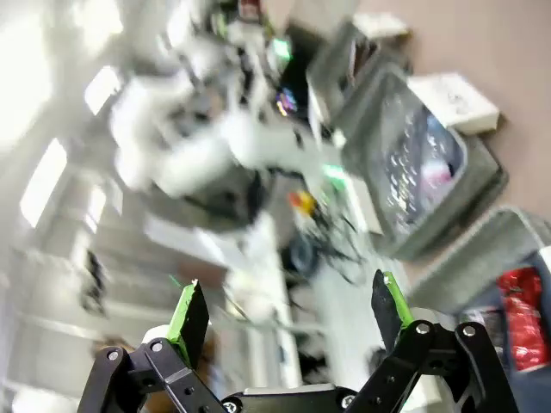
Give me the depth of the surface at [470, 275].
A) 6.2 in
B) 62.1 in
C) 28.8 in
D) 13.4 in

D)

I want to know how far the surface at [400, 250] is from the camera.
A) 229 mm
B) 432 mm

B)

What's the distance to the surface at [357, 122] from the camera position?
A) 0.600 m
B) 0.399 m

A)

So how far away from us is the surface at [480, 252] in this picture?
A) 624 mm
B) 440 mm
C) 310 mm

C)

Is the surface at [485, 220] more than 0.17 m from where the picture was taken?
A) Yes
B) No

A)

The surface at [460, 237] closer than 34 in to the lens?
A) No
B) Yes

B)

